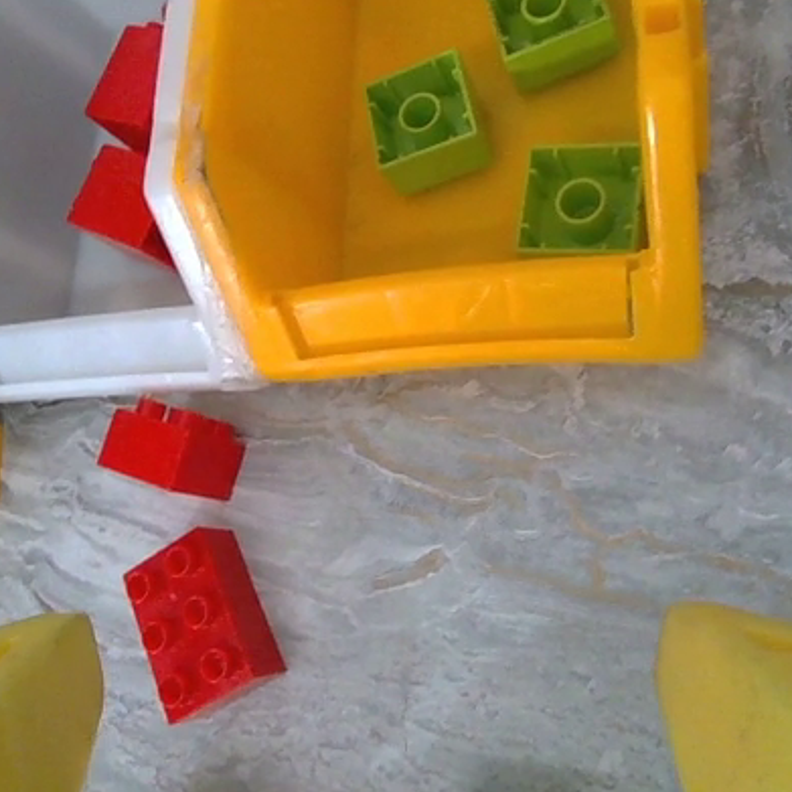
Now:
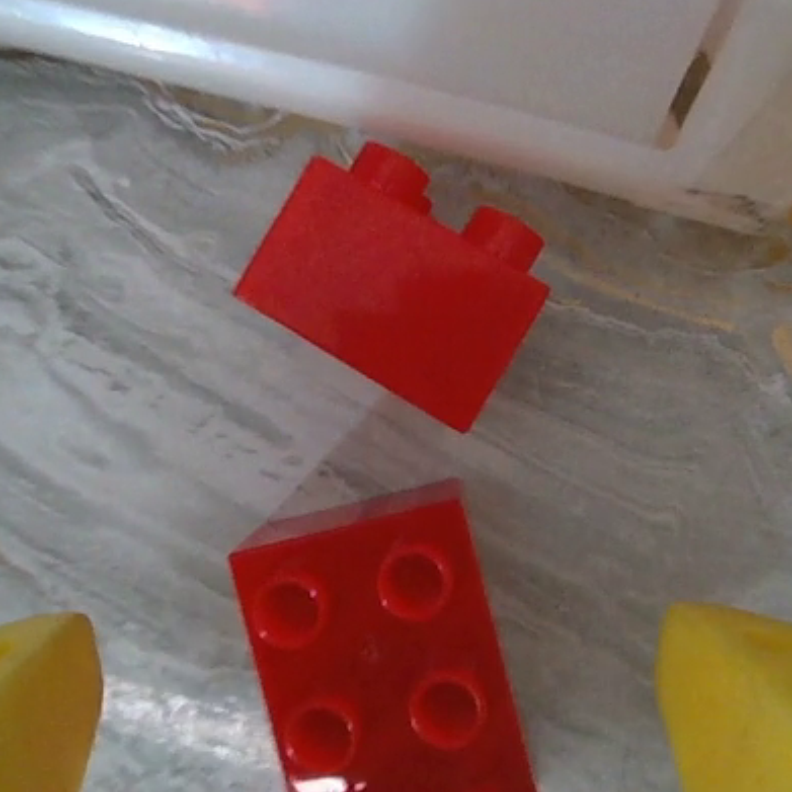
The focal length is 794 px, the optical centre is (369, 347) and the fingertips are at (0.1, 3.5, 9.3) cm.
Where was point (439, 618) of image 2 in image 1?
[187, 574]
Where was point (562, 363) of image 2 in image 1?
[265, 466]
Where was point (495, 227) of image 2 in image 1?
[179, 416]
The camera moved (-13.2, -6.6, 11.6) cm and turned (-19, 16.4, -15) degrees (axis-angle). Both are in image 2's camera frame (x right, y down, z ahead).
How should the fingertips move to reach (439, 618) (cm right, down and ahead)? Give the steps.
In image 1: (187, 574)
Lens distortion: small
With the camera's turn undone = (187, 574) rotated by (19, -16.4, 15) degrees = (-90, 225)
Disparity in x = -90 - 439 = -529 px
Pixels from centre = -90 - 369 = -459 px
Depth = (focal length * move right - pixels from centre * move ahead) / disparity = (794 * (-13.2) - (-459) * 11.6) / (-529) = (-10480.8 - (-5324.4)) / (-529) = -5156.4 / (-529) = 9.7 cm
Right of the camera = (x - centre x) * depth / focal length = (439 - 369) * 9.7 / 794 = 0.9 cm
Down from the camera = (y - centre y) * depth / focal length = (618 - 347) * 9.7 / 794 = 3.3 cm
Offset = (right, down, depth) - fingertips = (0.9, 3.3, 9.7) - (0.1, 3.5, 9.3) = (0.8, -0.2, 0.4) cm
Would closing now pinch that exact spot? yes
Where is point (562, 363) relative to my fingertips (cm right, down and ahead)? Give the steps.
In image 1: (265, 466)
Lens distortion: small
With the camera's turn undone = (265, 466) rotated by (19, -16.4, 15) degrees = (21, 133)
Disparity in x = 21 - 562 = -541 px
Pixels from centre = 21 - 369 = -348 px
Depth = (focal length * move right - pixels from centre * move ahead) / disparity = (794 * (-13.2) - (-348) * 11.6) / (-541) = (-10480.8 - (-4036.8)) / (-541) = -6444 / (-541) = 11.9 cm
Right of the camera = (x - centre x) * depth / focal length = (562 - 369) * 11.9 / 794 = 2.9 cm
Down from the camera = (y - centre y) * depth / focal length = (363 - 347) * 11.9 / 794 = 0.2 cm
Offset = (right, down, depth) - fingertips = (2.9, 0.2, 11.9) - (0.1, 3.5, 9.3) = (2.8, -3.3, 2.6) cm
Would closing now pinch that exact spot? no
